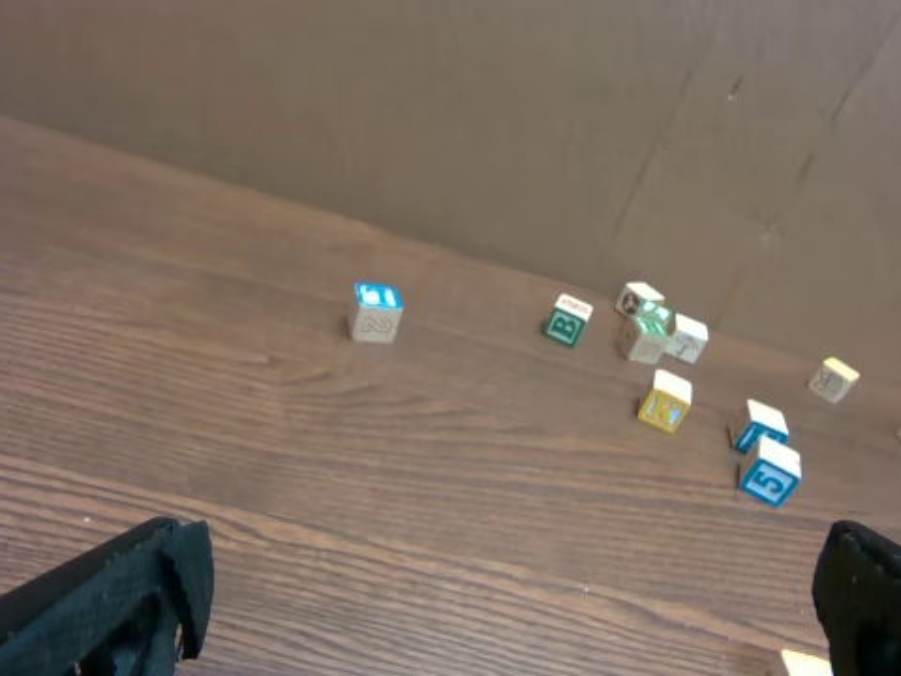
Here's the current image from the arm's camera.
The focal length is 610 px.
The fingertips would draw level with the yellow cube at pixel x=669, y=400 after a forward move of 31.0 centimetres.
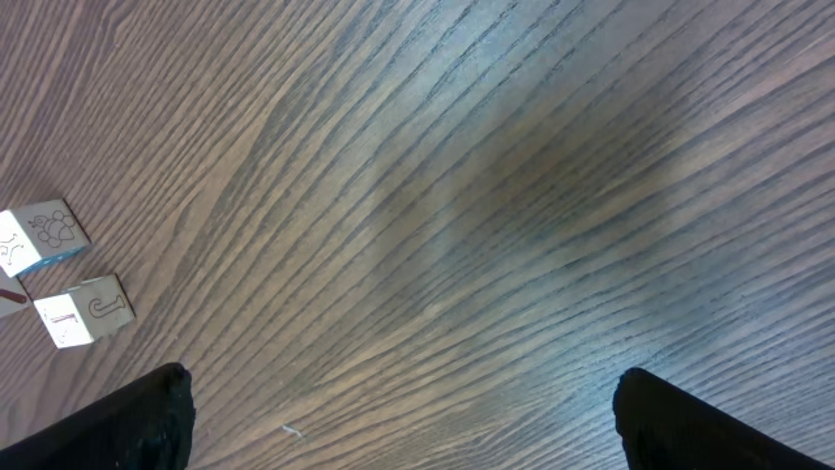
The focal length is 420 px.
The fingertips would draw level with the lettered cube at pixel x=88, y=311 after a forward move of 12.2 centimetres.
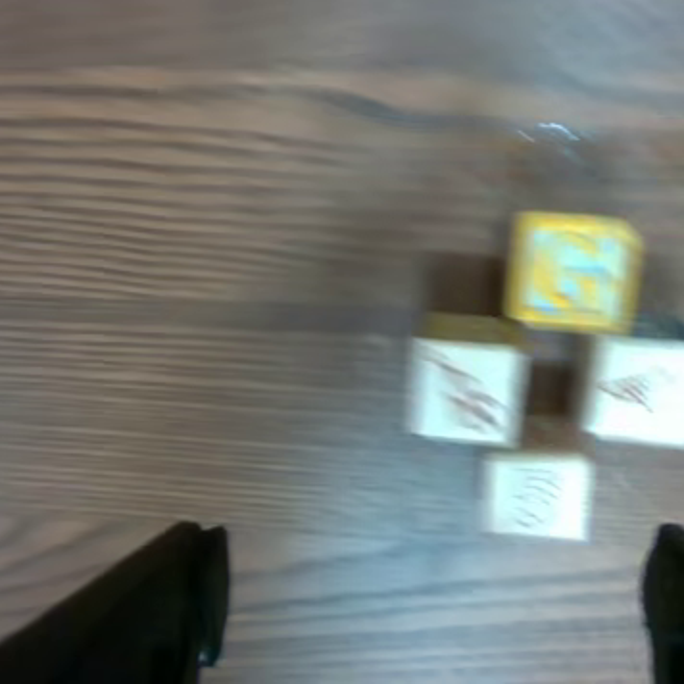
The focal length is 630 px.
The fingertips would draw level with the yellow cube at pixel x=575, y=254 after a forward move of 8.7 centimetres.
